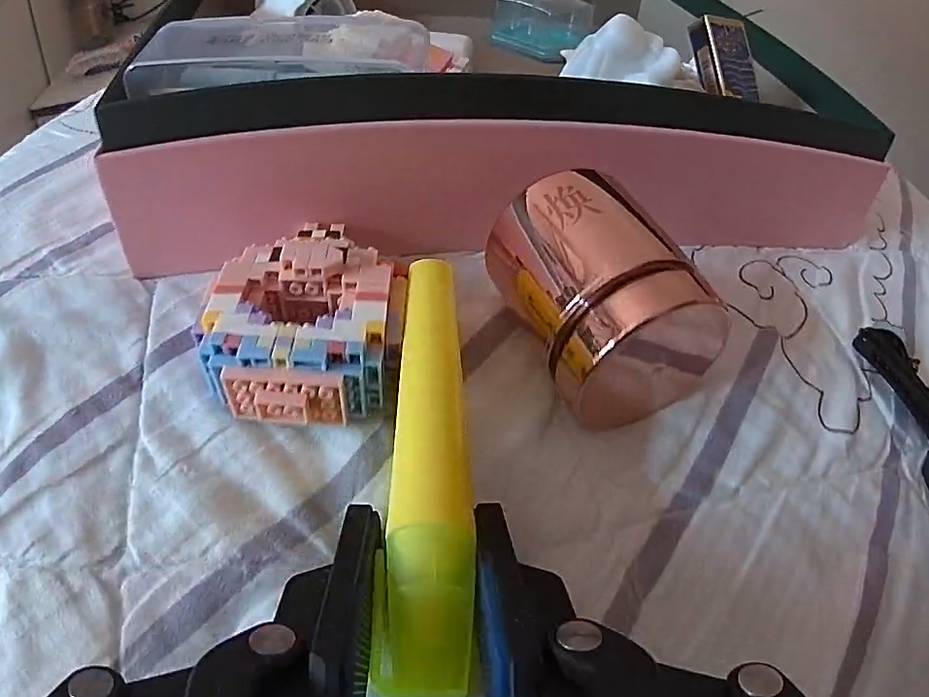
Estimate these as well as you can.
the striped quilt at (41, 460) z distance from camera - 12.6 cm
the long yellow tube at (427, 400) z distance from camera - 12.2 cm
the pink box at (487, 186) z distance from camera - 16.8 cm
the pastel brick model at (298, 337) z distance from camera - 13.0 cm
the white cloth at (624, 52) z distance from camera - 16.3 cm
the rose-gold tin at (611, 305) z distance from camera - 12.1 cm
